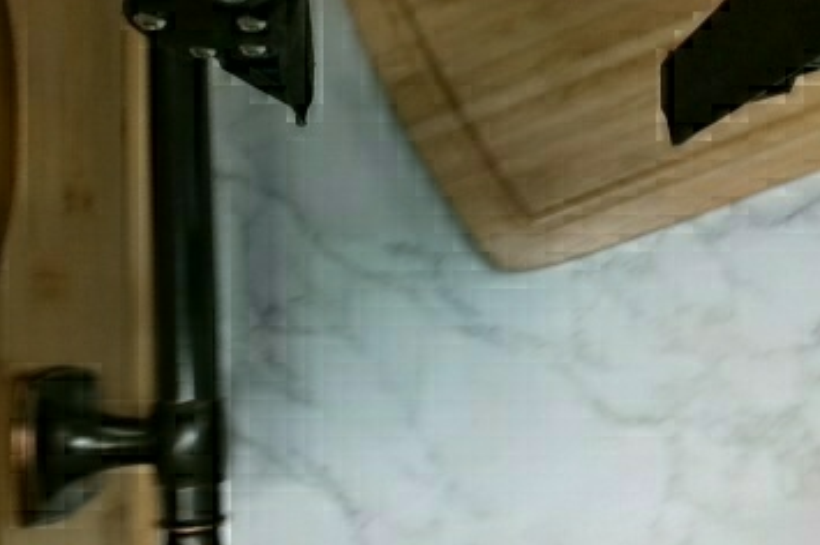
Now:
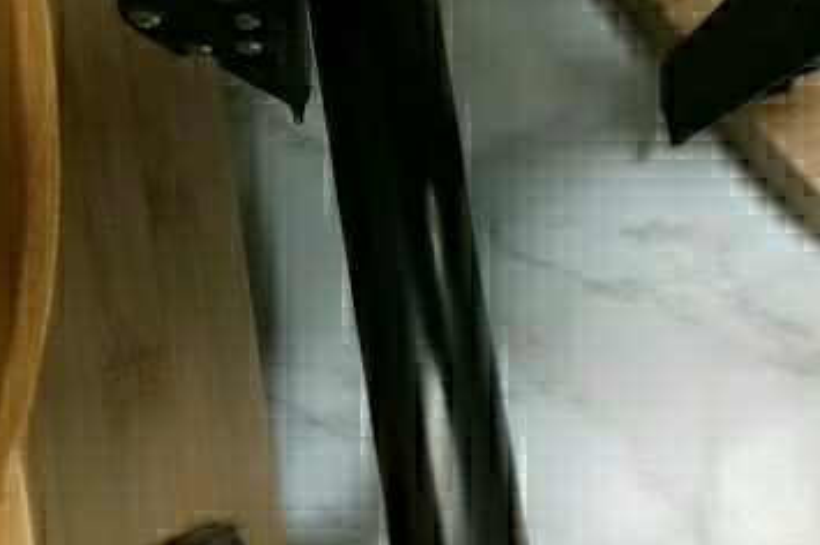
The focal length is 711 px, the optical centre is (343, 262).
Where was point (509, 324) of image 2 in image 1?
[318, 292]
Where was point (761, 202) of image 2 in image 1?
[461, 237]
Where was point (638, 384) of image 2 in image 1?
[384, 334]
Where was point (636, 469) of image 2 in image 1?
[377, 382]
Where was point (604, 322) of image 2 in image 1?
[370, 296]
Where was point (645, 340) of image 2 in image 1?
[391, 309]
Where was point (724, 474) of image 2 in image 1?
[423, 388]
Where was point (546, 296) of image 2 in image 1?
[340, 278]
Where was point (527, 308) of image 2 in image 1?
[329, 284]
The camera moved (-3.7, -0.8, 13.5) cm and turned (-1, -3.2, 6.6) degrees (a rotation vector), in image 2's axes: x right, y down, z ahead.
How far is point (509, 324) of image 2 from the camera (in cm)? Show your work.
Same point in image 1: (318, 292)
Lens distortion: small
Without the rotation = (318, 292) rotated by (1, 3.2, -6.6) degrees = (361, 280)
Shift in x = 361 − 509 = -148 px
Pixels from centre = 361 − 343 = 18 px
Depth = (focal length × move right − pixels from centre × move ahead) ÷ shift = (711 × (-3.7) − 18 × 13.5) ÷ (-148) = (-2630.7 − 243) ÷ (-148) = -2873.7 ÷ (-148) = 19.4 cm
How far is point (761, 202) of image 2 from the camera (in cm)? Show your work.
Same point in image 1: (461, 237)
Lens distortion: small
Without the rotation = (461, 237) rotated by (1, 3.2, -6.6) degrees = (498, 208)
Shift in x = 498 − 761 = -263 px
Pixels from centre = 498 − 343 = 155 px
Depth = (focal length × move right − pixels from centre × move ahead) ÷ shift = (711 × (-3.7) − 155 × 13.5) ÷ (-263) = (-2630.7 − 2092.5) ÷ (-263) = -4723.2 ÷ (-263) = 18.0 cm
